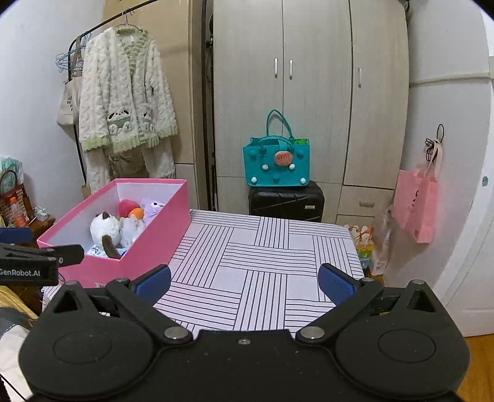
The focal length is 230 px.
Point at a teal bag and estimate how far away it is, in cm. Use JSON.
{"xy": [275, 161], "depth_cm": 94.8}
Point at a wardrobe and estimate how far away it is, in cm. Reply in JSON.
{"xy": [328, 63], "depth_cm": 86.7}
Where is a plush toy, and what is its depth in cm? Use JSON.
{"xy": [105, 229], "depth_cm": 37.8}
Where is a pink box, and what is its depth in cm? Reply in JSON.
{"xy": [153, 249], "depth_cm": 33.8}
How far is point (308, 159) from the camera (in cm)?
95.1
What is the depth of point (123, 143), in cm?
88.8
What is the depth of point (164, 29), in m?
0.937
